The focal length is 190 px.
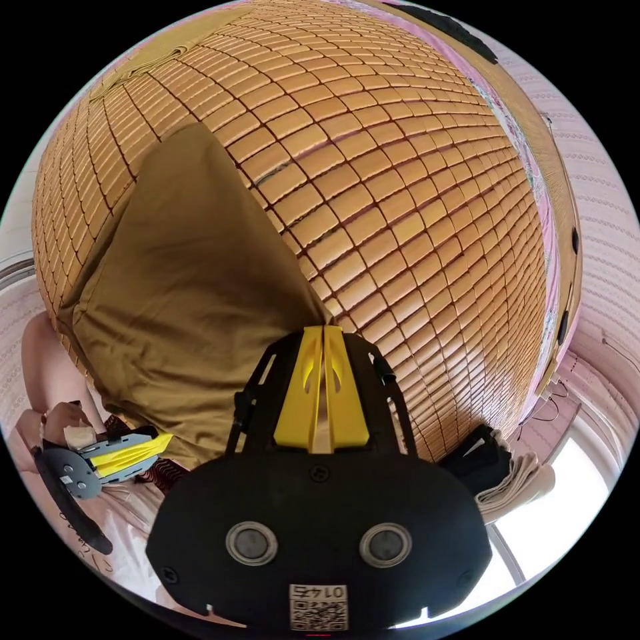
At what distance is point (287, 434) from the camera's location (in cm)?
6.0

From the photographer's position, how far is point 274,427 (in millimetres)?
62

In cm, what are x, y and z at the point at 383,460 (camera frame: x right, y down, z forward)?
(1.9, 4.0, 4.6)

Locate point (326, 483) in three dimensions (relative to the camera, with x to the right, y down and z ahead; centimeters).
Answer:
(0.1, 4.3, 4.1)

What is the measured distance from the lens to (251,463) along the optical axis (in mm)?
45

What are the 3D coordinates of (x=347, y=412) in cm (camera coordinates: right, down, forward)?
(1.0, 3.3, 6.7)

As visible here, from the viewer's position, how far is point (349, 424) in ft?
0.207

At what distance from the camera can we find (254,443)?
56mm

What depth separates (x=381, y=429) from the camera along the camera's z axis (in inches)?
2.39

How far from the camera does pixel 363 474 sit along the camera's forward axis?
0.141 feet

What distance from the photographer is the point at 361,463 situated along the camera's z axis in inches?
1.80

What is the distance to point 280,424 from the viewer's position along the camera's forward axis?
6.3 centimetres

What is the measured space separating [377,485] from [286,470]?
0.026 meters
